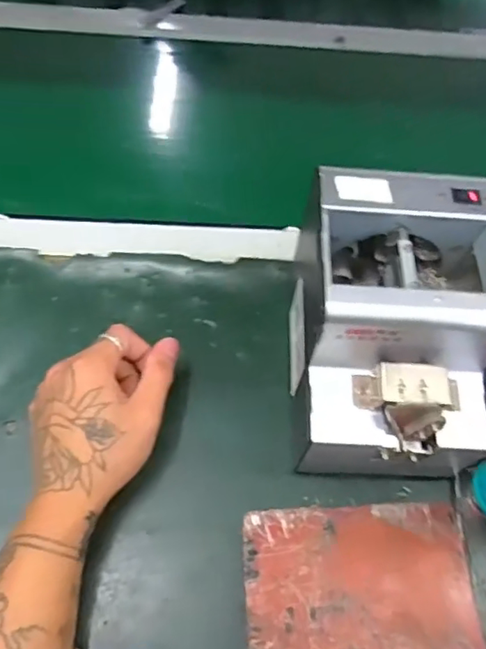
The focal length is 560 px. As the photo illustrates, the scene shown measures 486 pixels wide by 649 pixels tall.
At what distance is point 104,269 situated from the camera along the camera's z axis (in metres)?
0.501

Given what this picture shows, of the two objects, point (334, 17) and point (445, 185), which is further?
point (334, 17)

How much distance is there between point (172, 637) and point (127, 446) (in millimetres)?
128

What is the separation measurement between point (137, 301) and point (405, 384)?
0.810ft

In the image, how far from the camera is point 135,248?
0.512 m

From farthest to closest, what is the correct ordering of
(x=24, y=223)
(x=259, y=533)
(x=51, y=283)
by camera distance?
(x=24, y=223)
(x=51, y=283)
(x=259, y=533)

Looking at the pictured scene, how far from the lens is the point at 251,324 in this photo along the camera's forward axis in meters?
0.484

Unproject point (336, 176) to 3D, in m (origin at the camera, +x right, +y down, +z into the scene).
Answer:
(0.064, -0.102, 0.379)

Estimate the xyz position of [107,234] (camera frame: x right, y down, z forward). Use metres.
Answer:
(-0.129, -0.086, 0.536)

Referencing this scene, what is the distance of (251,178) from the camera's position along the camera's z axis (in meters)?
1.089

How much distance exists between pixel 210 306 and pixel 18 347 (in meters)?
0.161

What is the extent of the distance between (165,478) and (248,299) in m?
0.170

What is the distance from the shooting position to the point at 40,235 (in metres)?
0.529

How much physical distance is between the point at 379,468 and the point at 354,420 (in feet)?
0.268

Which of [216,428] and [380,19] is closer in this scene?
[216,428]

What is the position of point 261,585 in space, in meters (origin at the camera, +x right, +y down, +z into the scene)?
(0.012, 0.163, 0.349)

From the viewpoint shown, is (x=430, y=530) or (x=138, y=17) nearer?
(x=430, y=530)

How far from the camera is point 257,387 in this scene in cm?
46.0

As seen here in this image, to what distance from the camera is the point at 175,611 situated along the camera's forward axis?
37.5 cm

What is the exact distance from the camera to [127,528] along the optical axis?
0.402 metres

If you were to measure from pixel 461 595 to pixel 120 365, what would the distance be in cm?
27.9

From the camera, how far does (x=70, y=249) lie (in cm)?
51.2

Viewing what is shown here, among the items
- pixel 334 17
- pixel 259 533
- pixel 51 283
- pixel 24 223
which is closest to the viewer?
pixel 259 533
